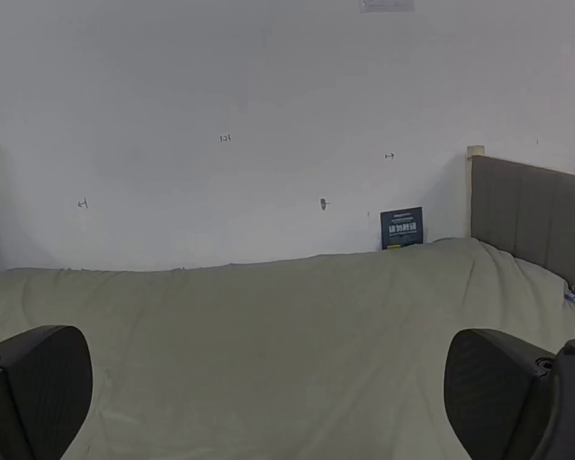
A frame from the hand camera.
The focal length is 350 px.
Seen from the camera, the surface at x=288, y=264 lies at a depth of 1.26 meters.
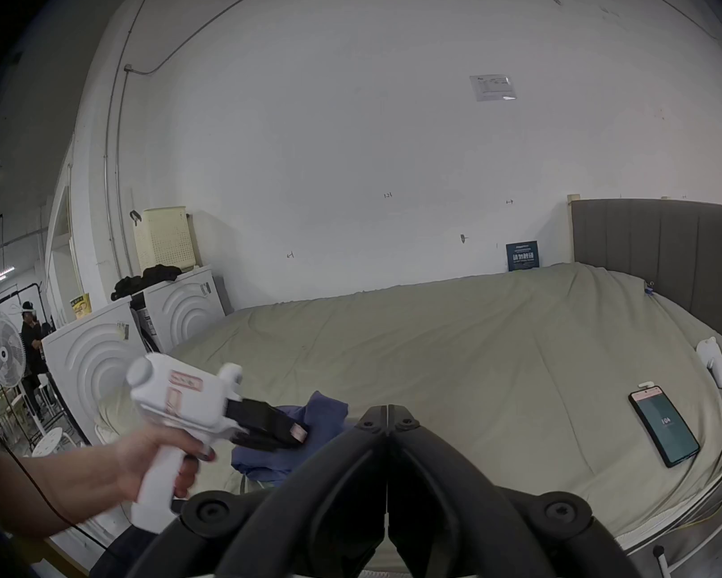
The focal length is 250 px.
Seen from the camera, the surface at x=392, y=263 lies at a depth of 1.34 meters.
